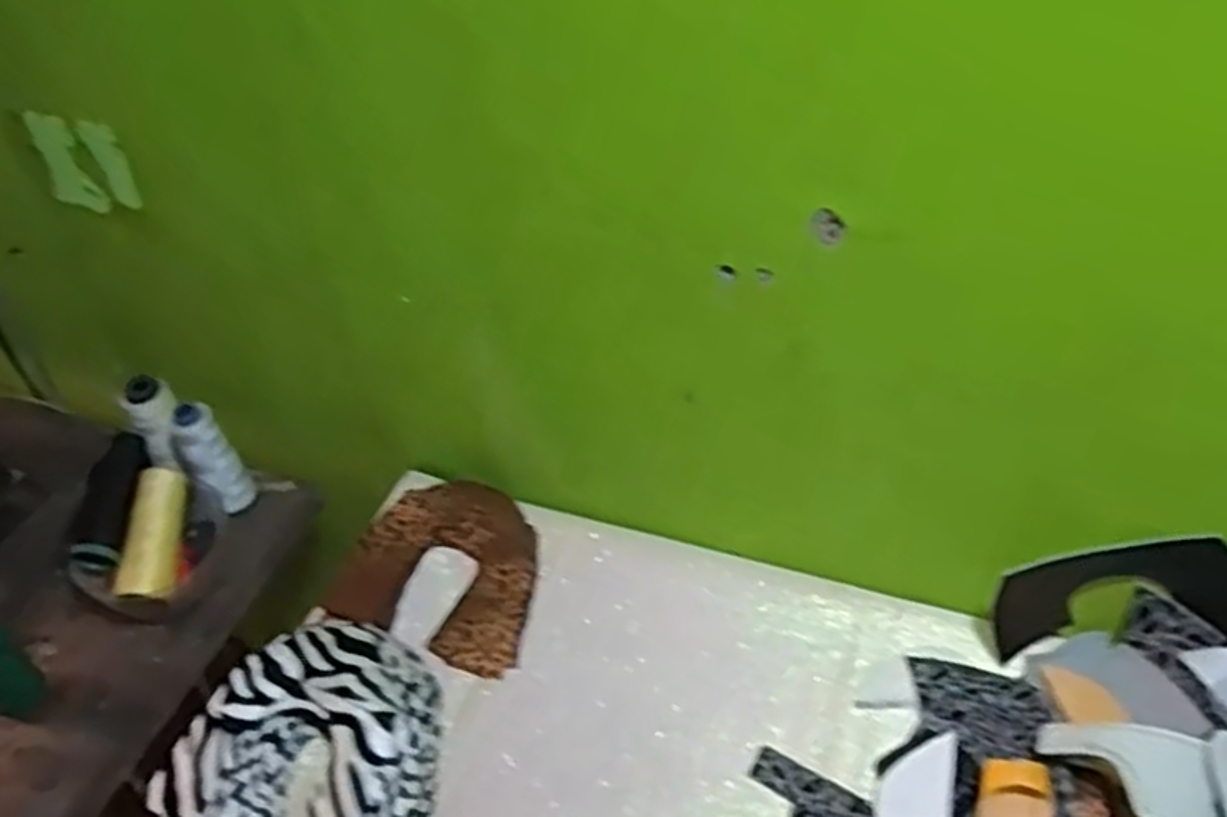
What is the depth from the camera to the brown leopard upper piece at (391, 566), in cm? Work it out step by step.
Edges: (336, 571), (520, 650)
Real size parallel to the image plane ≈ 16.5 cm
Size in pixels = √((520 - 336)² + (650 - 571)²) = 200 px
Focal length ≈ 1030 px
Depth = focal length × real size / size in pixels = 1030 × 16.5 / 200 = 85.0 cm
